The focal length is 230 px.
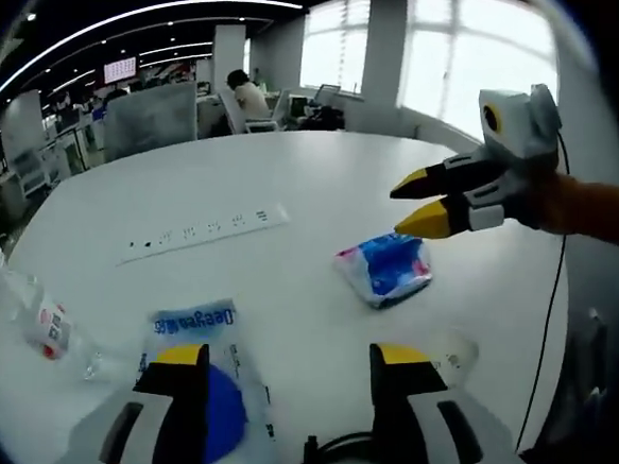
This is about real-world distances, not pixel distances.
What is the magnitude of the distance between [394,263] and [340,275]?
0.248ft

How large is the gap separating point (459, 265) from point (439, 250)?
0.049 metres

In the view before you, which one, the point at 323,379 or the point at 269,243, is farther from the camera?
the point at 269,243

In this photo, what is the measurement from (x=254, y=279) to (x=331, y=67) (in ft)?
12.140

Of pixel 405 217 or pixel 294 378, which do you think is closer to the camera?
pixel 294 378

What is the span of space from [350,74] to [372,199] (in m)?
3.109

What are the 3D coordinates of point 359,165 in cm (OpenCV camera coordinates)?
(13.8, -18.4, 59.2)

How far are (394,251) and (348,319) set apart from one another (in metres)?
0.109

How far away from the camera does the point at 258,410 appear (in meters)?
0.161

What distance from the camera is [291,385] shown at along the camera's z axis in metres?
0.185

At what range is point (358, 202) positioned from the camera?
1.451 ft

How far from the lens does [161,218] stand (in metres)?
0.365

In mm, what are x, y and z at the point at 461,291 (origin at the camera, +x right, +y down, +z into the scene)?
(241, 92, 289)

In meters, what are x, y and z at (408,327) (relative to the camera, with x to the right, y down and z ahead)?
(0.123, 0.117, 0.242)

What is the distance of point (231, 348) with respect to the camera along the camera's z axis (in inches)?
7.88

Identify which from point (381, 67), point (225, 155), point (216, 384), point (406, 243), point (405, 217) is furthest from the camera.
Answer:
point (381, 67)

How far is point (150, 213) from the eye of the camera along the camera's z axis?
0.373 metres

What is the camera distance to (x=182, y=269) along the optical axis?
0.282 meters

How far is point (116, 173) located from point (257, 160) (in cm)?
51.6

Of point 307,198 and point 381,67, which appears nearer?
point 307,198

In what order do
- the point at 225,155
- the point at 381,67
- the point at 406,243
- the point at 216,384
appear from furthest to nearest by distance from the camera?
1. the point at 381,67
2. the point at 225,155
3. the point at 406,243
4. the point at 216,384

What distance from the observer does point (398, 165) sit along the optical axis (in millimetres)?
640

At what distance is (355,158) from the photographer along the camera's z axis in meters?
0.625
